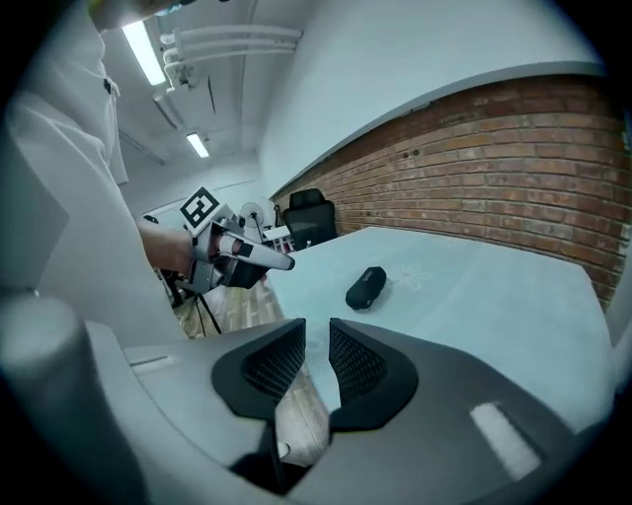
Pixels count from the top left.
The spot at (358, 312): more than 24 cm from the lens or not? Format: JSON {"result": true}
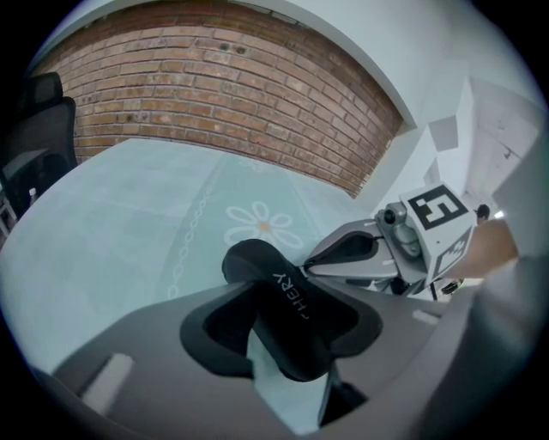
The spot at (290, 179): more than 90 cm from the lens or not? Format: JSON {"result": false}
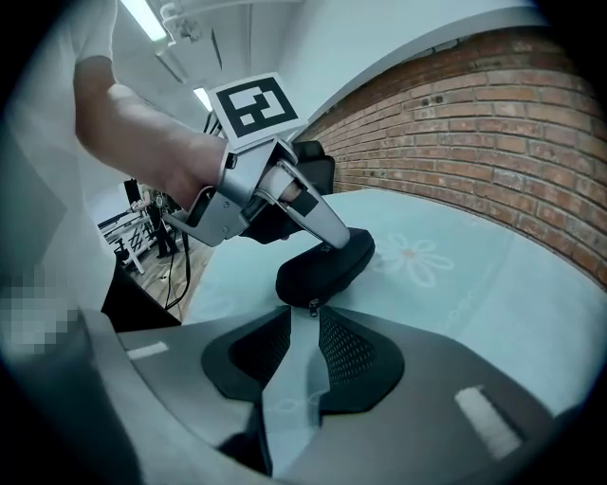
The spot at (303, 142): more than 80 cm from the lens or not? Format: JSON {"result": true}
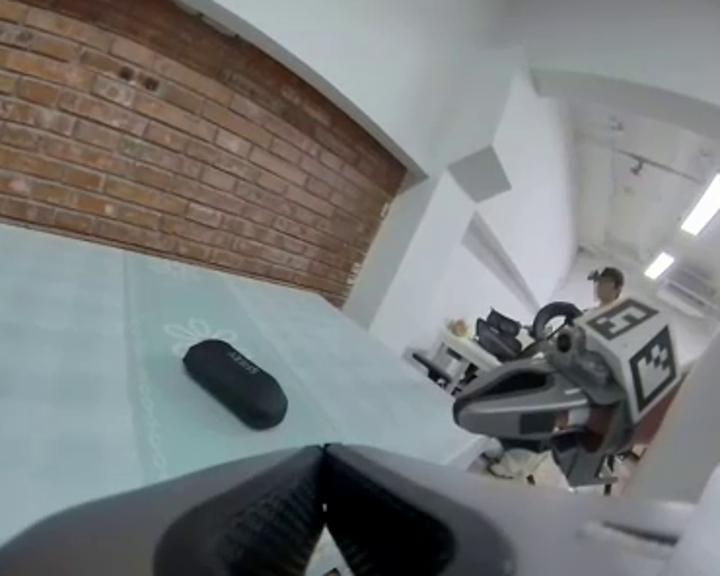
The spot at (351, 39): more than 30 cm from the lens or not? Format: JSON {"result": true}
